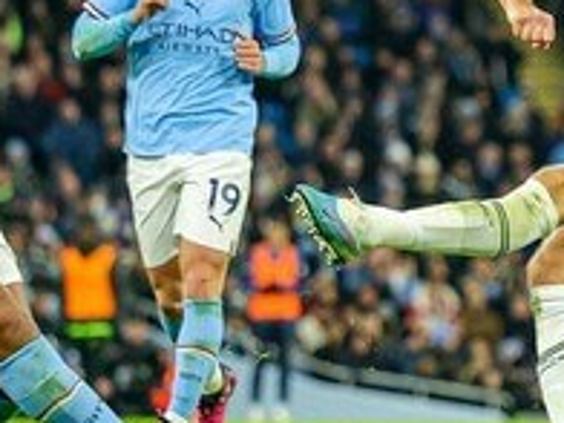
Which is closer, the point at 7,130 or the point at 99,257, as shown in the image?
the point at 99,257

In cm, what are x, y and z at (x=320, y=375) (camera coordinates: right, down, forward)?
(34, 144, 2908)

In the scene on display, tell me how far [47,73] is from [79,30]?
15784mm

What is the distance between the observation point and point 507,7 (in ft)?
37.0

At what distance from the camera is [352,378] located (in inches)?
1141

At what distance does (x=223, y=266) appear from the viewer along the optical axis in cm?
1563

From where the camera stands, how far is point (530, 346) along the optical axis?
1185 inches

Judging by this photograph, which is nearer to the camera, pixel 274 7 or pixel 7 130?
pixel 274 7

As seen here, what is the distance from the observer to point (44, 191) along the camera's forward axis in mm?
30172

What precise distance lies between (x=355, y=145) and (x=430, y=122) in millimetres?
979

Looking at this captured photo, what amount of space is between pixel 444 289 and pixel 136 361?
4394 millimetres

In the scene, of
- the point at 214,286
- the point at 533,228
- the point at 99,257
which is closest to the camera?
the point at 533,228

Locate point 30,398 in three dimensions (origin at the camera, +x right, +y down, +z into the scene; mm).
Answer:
(-779, 579, 10309)

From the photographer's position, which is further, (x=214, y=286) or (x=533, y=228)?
(x=214, y=286)

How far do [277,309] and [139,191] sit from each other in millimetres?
10368

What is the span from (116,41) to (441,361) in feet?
47.9

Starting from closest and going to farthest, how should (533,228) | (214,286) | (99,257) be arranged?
1. (533,228)
2. (214,286)
3. (99,257)

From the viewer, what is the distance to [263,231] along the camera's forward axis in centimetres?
2890

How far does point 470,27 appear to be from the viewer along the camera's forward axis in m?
35.8

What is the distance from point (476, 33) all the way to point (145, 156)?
19896 millimetres

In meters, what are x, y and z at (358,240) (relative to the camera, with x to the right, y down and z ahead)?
(0.24, 0.09, 10.50)

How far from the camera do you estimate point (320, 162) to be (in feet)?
102

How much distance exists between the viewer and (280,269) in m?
26.3
